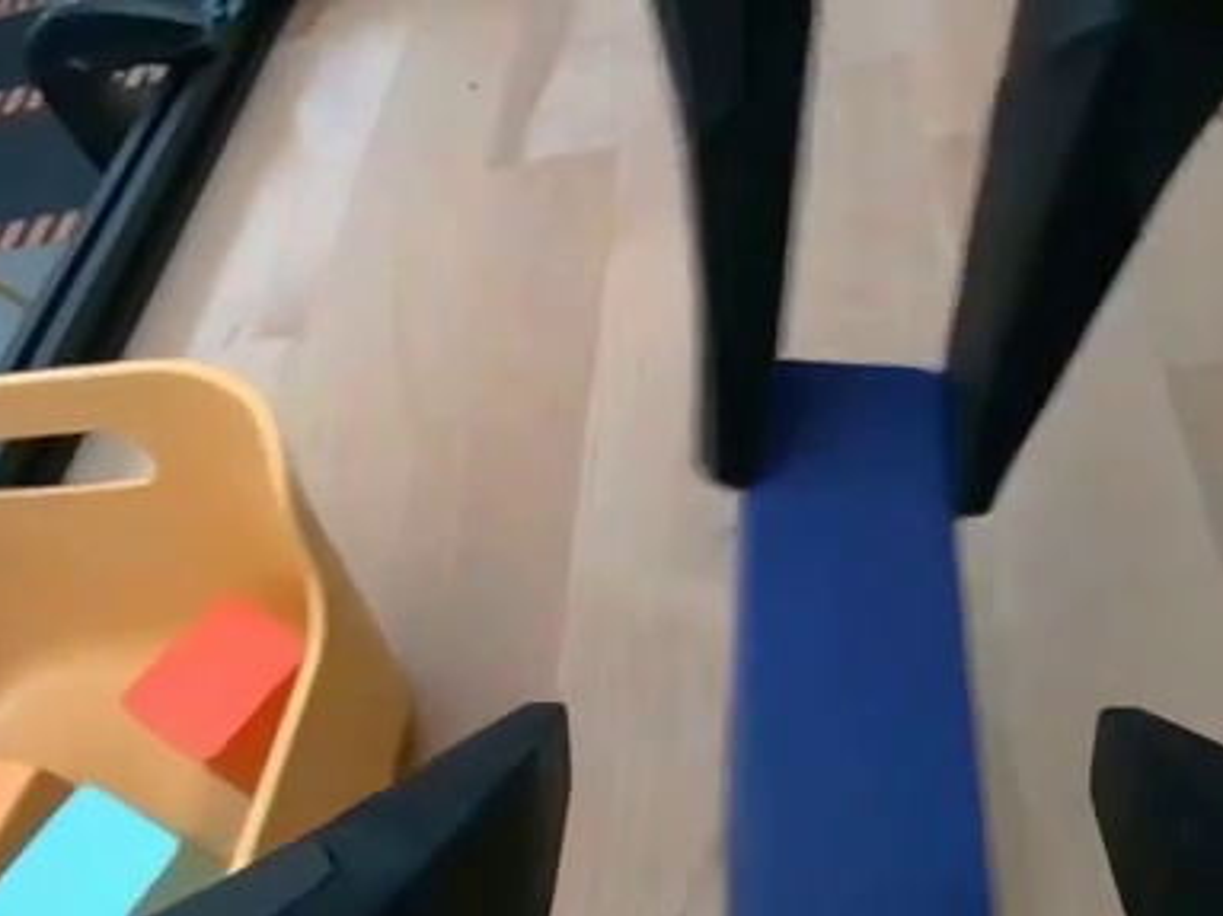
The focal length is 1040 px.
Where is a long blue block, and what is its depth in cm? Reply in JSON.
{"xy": [860, 888], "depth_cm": 9.3}
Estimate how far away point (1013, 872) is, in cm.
18.4
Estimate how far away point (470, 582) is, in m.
0.246
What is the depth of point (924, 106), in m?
0.312
